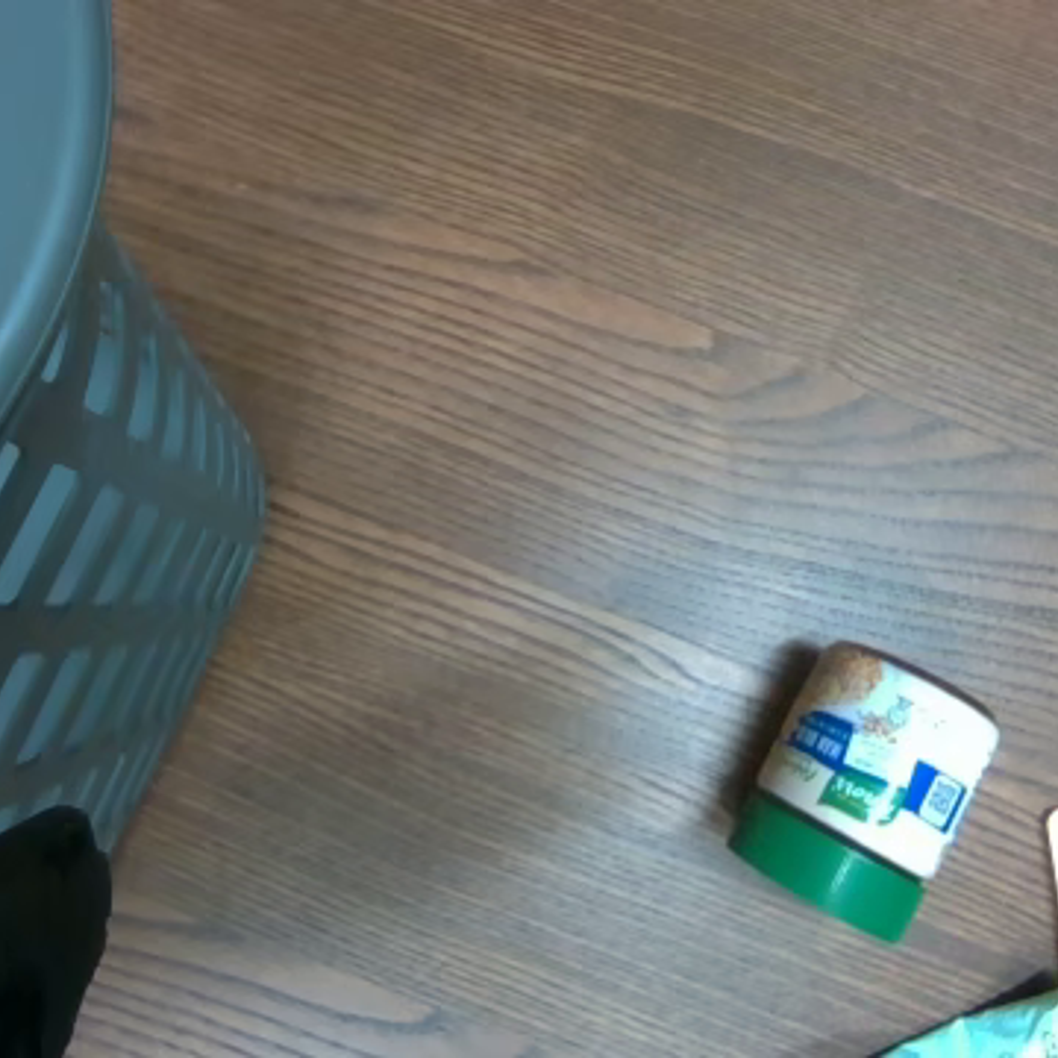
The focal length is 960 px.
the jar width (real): 62 millimeters
